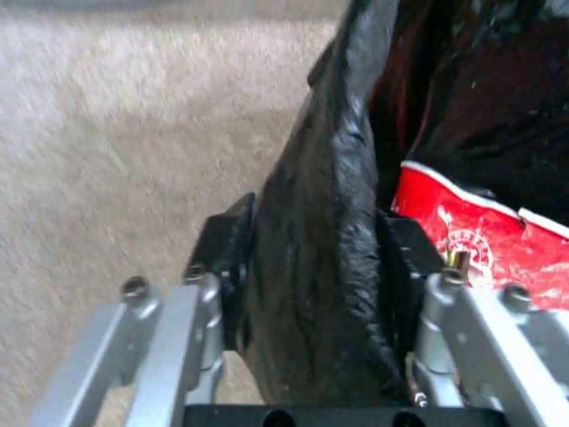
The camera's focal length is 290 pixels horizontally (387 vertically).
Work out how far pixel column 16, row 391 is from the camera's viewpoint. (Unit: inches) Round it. Around 10 in
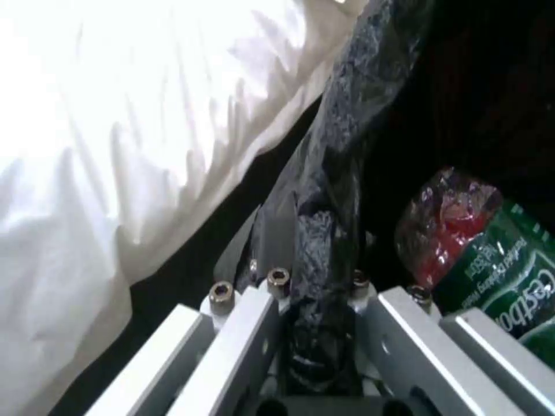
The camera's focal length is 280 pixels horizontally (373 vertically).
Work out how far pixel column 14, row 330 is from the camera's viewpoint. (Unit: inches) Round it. Around 9 in
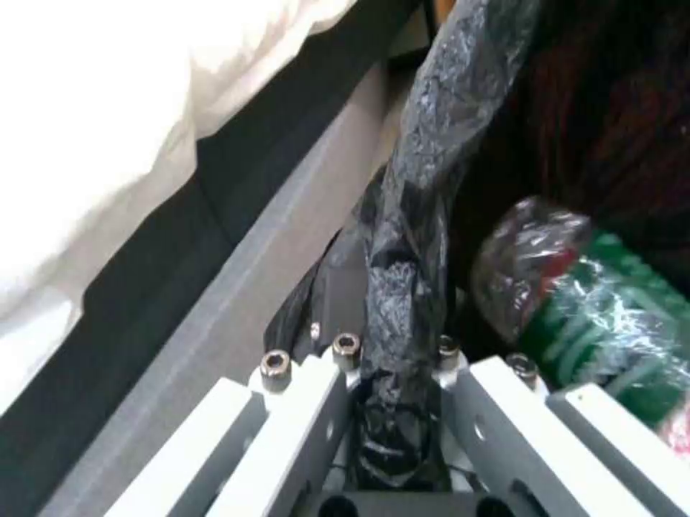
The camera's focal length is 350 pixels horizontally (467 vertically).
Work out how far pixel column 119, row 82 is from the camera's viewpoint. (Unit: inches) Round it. Around 11 in
